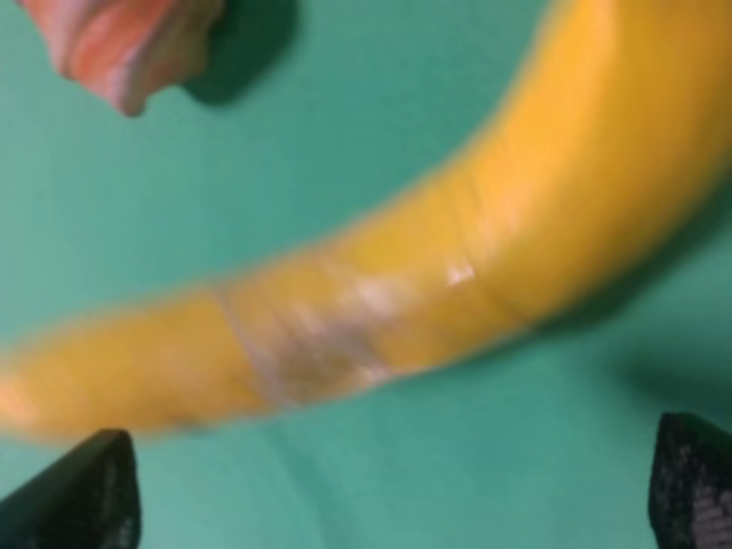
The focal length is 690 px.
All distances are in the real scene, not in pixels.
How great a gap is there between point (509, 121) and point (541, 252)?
29 millimetres

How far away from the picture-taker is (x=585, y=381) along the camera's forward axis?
160 mm

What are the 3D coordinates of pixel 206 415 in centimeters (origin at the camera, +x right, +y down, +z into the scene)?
(-5.6, 4.9, 24.8)

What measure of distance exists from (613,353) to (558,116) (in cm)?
5.4

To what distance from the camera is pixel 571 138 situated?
0.136 meters

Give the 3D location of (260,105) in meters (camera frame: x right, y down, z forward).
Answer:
(-0.028, -0.047, 0.189)

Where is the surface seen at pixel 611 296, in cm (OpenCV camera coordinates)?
(5.3, 0.4, 14.9)

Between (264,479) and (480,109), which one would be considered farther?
(264,479)

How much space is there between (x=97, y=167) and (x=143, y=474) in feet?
0.459

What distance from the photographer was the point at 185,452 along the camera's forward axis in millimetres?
279

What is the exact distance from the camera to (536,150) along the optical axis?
14.2 cm

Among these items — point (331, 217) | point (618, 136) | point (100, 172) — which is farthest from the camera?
point (100, 172)

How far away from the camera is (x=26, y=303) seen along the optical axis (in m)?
0.316

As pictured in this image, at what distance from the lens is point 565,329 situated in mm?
159

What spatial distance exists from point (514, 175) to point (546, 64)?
0.90 inches

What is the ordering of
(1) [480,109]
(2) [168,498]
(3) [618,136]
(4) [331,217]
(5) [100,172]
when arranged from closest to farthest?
(3) [618,136] < (1) [480,109] < (4) [331,217] < (5) [100,172] < (2) [168,498]

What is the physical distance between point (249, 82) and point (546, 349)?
105 mm

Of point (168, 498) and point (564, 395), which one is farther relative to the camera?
point (168, 498)

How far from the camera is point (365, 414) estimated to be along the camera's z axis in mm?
209

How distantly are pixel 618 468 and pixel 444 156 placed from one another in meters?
0.084

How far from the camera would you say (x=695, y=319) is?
0.140 metres

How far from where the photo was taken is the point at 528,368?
16.8cm

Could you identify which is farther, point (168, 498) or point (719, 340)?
point (168, 498)
